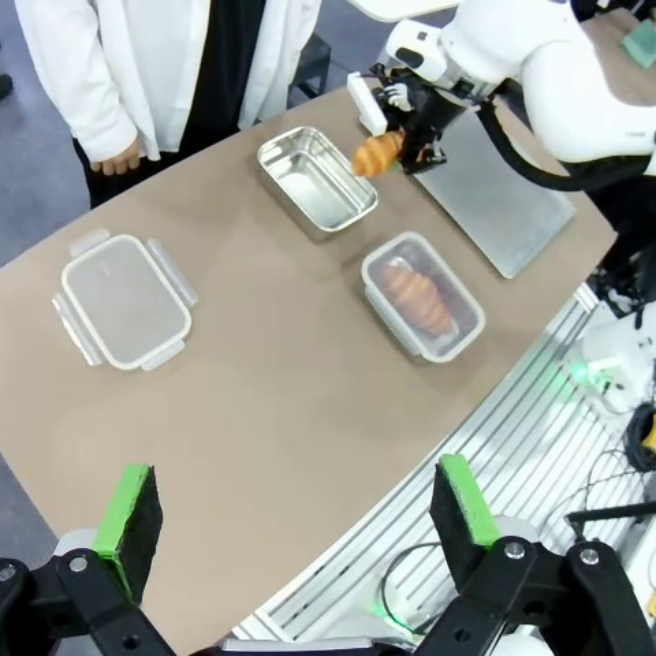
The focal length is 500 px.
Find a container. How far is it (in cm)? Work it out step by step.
Location: (306, 174)
Edge pixels: (277, 136), (351, 224)
Size in the image = √((351 − 277)² + (224 − 136)²) = 115 px
Real size ≈ 18.8 cm
Depth = focal length × real size ÷ size in the image = 500 × 18.8 ÷ 115 = 81.7 cm
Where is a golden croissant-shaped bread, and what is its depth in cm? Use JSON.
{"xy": [376, 153], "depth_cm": 61.9}
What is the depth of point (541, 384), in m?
0.942
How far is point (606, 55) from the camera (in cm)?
152.1
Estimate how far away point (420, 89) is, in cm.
49.6
